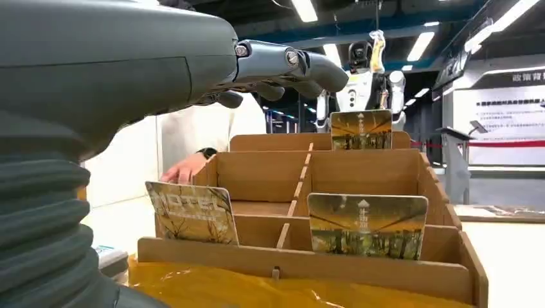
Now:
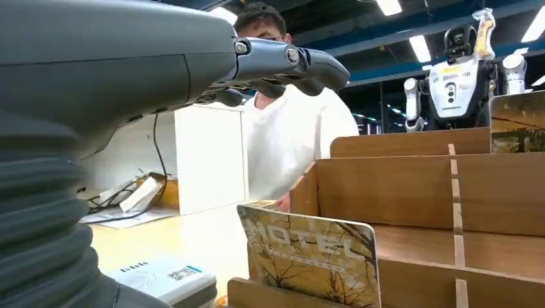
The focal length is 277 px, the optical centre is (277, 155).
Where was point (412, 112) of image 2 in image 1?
[321, 113]
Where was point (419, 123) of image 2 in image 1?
[326, 123]
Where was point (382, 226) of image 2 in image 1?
[263, 203]
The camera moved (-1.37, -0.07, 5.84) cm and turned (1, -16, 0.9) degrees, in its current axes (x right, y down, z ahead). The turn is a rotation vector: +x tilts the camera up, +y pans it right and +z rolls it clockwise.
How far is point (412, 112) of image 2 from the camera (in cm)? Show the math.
Match in image 1: (321, 113)
Lens distortion: small
With the camera's turn undone = (321, 113) rotated by (-1, 16, -0.9) degrees = (405, 113)
Shift in x = 405 - 412 = -7 px, too small to triangulate
Estimated depth ~ 153.4 cm
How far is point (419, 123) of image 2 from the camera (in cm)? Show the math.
Match in image 1: (326, 123)
Lens distortion: small
With the camera's turn undone = (326, 123) rotated by (-1, 16, -0.9) degrees = (412, 124)
Shift in x = 412 - 419 = -7 px, too small to triangulate
Estimated depth ~ 148.3 cm
